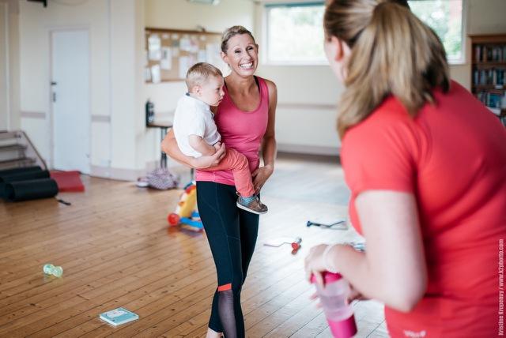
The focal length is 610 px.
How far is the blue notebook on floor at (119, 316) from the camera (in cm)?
350.8
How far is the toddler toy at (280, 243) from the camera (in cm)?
512.9
